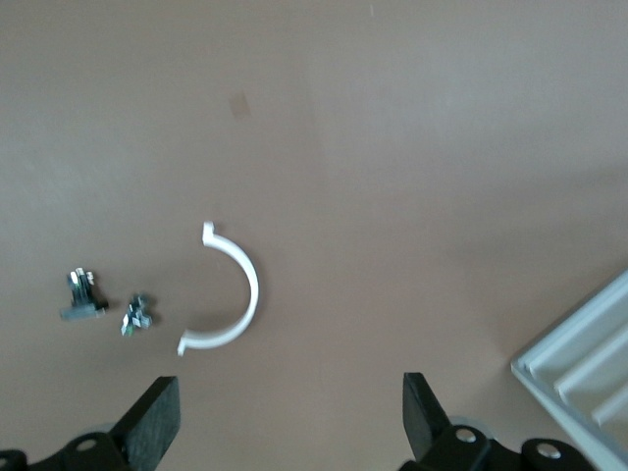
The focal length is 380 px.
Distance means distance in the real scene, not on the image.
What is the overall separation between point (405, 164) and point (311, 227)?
0.523 feet

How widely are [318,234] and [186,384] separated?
1.001 feet

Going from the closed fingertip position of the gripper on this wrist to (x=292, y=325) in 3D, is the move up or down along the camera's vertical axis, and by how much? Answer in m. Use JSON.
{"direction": "down", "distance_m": 0.065}

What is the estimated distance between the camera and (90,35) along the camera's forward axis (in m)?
0.488

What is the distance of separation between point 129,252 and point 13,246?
0.525 ft

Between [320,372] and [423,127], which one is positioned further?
[320,372]

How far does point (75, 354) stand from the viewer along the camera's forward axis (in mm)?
560

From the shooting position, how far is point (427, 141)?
530mm

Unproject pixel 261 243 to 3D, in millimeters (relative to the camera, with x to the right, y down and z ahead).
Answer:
(-79, 6, 545)

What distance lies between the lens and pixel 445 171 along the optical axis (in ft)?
1.767

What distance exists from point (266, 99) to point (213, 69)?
7.9 centimetres

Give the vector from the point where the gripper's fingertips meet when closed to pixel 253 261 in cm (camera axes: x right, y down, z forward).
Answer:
(-8.1, -3.1, 38.4)

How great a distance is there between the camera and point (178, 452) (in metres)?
0.595

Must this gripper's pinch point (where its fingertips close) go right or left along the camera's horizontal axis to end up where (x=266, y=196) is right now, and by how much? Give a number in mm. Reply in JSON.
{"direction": "left", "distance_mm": 61}

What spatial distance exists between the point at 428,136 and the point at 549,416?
0.495 m

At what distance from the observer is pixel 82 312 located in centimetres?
52.9

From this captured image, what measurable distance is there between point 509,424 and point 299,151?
549 millimetres

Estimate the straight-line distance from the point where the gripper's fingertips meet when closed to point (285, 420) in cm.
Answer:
48.6

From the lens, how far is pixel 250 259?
1.797ft

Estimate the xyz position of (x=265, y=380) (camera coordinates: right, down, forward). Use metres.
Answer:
(-0.079, 0.215, 0.581)

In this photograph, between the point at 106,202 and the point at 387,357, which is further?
the point at 387,357

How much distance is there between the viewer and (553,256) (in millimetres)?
568

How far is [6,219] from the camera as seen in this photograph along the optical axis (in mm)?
522

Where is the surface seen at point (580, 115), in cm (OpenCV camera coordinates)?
(37.3, -17.6, 53.3)
